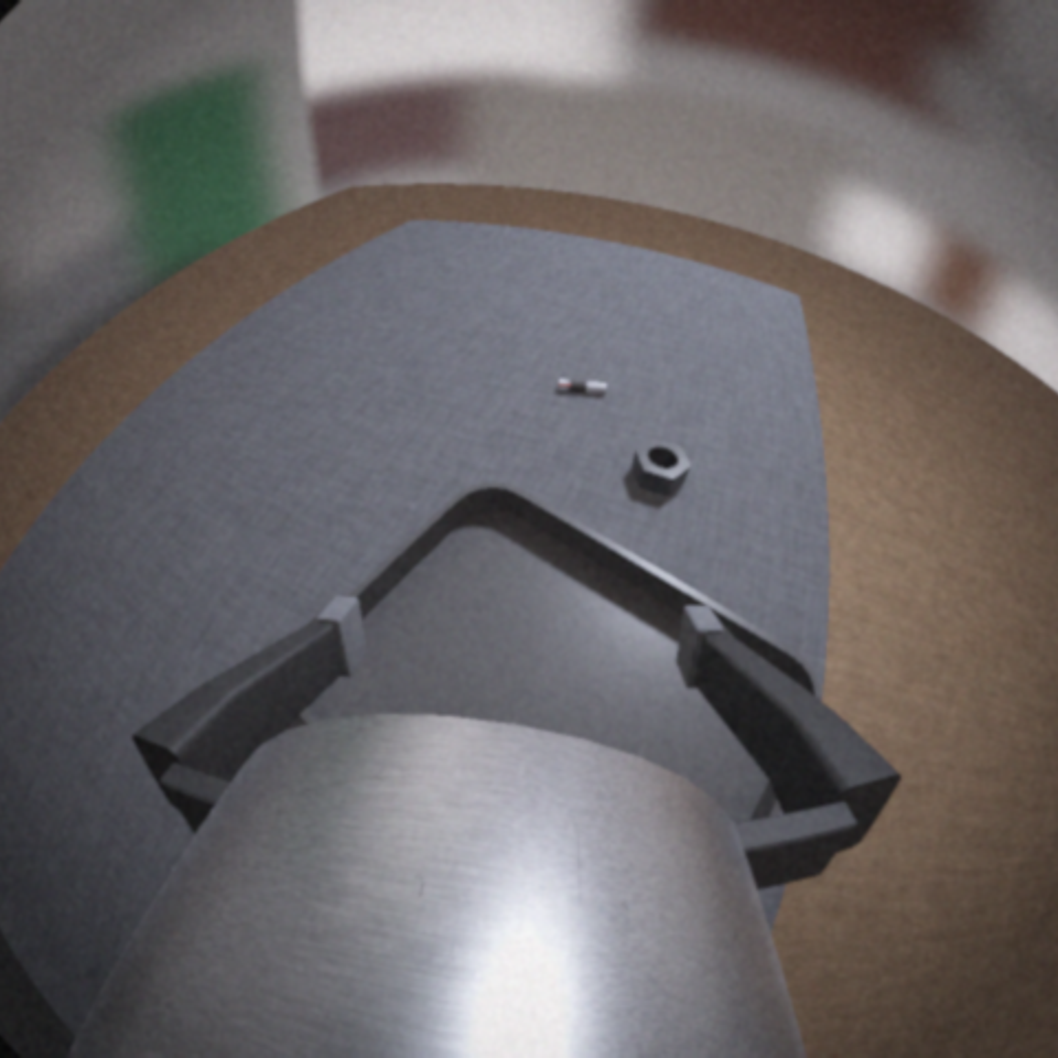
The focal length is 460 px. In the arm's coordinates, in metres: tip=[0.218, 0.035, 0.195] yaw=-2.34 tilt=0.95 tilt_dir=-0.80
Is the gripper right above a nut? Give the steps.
Nut: at (662, 457)
Going straight down, the gripper lands at: (521, 729)
Error right in the picture ≈ 0.102 m
Error up in the picture ≈ 0.208 m
Picture right, in the arm's axes = (cos(yaw), sin(yaw)) = (cos(-2.34), sin(-2.34)) = (-0.696, -0.718)
Picture up, in the arm's axes = (-sin(yaw), cos(yaw)) = (0.718, -0.696)
Move = error right × picture right + error up × picture up = 0.102 × (-0.696, -0.718) + 0.208 × (0.718, -0.696) = (0.078, -0.218) m
Goal = tip + move = (0.218, 0.035) + (0.078, -0.218) = (0.296, -0.183) m
Length of the move = √(0.078² + (-0.218)²) = 0.232 m
Lined up (within 0.02 m)? 0.232 ≥ 0.02, so no
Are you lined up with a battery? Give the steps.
Battery: at (583, 386)
Going straight down, the gripper lands at: (521, 729)
Error right in the picture ≈ 0.041 m
Error up in the picture ≈ 0.297 m
Picture right, in the arm's axes = (cos(yaw), sin(yaw)) = (cos(-2.34), sin(-2.34)) = (-0.696, -0.718)
Picture up, in the arm's axes = (-sin(yaw), cos(yaw)) = (0.718, -0.696)
Move = error right × picture right + error up × picture up = 0.041 × (-0.696, -0.718) + 0.297 × (0.718, -0.696) = (0.185, -0.236) m
Goal = tip + move = (0.218, 0.035) + (0.185, -0.236) = (0.403, -0.201) m
Length of the move = √(0.185² + (-0.236)²) = 0.300 m
Lined up (within 0.02 m)? 0.300 ≥ 0.02, so no
